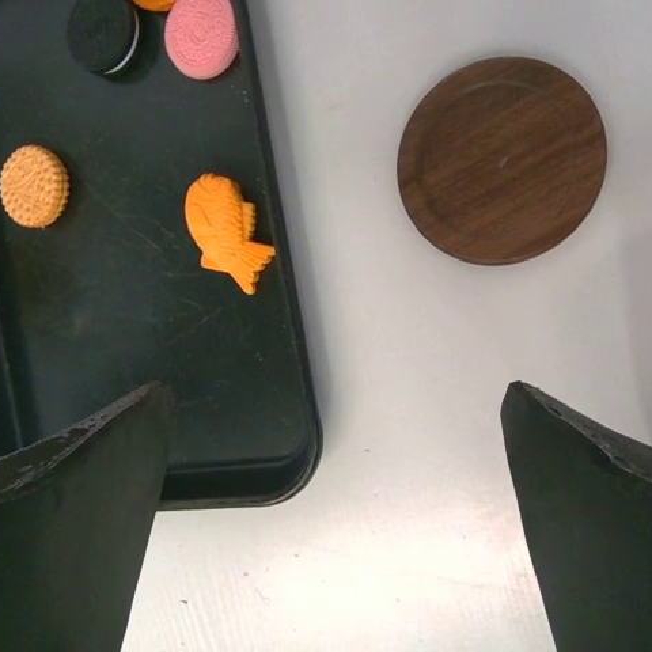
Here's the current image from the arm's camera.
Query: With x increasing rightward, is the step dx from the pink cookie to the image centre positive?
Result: yes
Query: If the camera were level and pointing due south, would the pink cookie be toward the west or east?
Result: east
